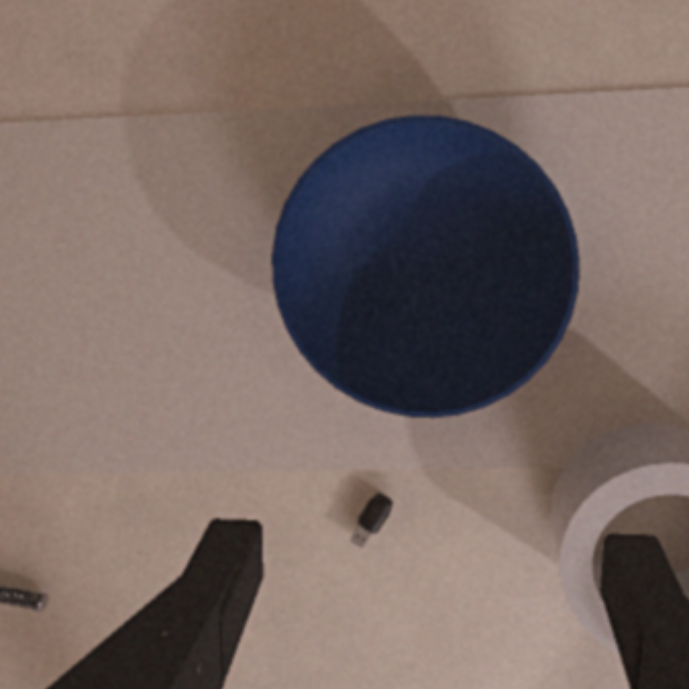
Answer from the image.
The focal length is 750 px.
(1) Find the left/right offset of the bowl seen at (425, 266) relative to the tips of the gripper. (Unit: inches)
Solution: 0.3 to the left
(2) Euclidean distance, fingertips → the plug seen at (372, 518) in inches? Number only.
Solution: 11.8
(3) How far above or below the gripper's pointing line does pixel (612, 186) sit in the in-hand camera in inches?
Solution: 1.3 up
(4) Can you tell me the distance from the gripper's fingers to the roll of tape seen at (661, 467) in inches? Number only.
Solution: 10.1
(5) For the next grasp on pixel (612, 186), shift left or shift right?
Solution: right
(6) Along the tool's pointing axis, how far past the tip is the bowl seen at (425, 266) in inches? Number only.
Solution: 10.4
